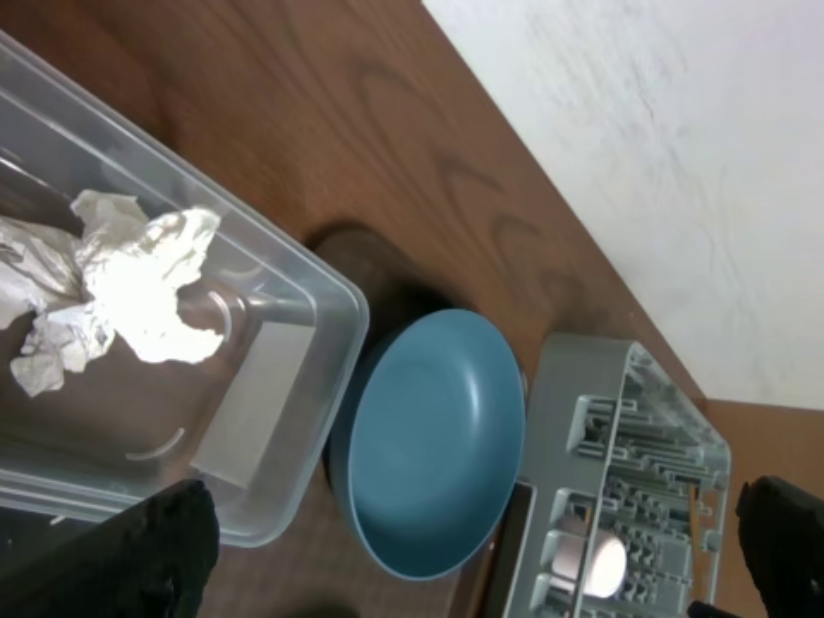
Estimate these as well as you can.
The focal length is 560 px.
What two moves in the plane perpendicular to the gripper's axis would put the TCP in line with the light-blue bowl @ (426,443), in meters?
You'd move 0.04 m to the left and 0.24 m down.

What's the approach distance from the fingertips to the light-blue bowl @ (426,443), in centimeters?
About 30 cm, forward only.

